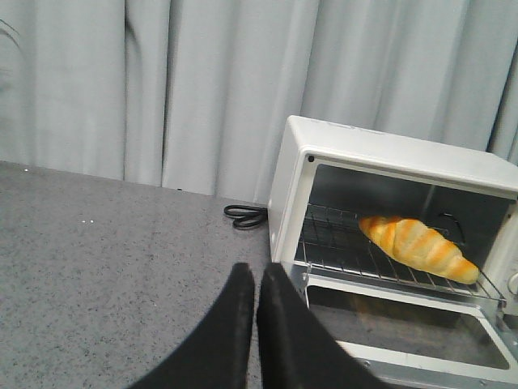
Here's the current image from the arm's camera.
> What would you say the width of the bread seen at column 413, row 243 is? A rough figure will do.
0.05 meters
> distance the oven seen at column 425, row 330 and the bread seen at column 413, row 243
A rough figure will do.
0.12 meters
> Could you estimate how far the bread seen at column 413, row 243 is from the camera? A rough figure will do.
0.49 meters
